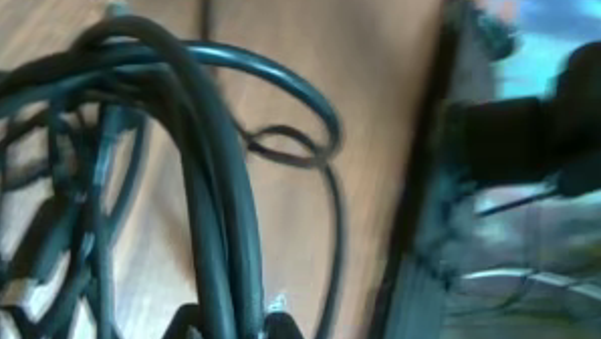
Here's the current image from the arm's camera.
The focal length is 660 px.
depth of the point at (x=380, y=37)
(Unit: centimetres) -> Around 48.3 cm.
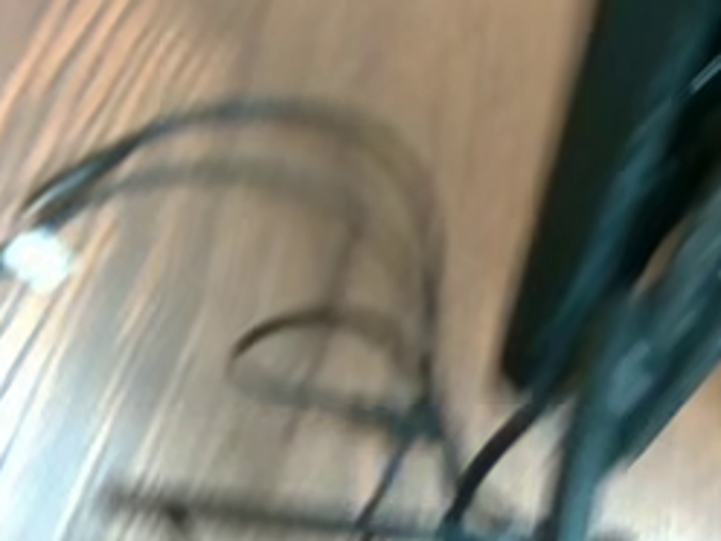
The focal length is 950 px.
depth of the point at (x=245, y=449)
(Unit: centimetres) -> Around 36.6 cm.
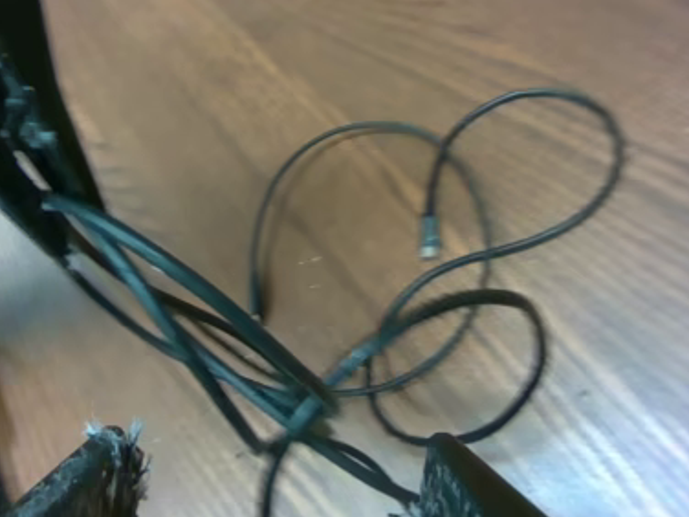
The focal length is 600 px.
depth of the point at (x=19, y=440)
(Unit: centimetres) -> Around 43.3 cm.
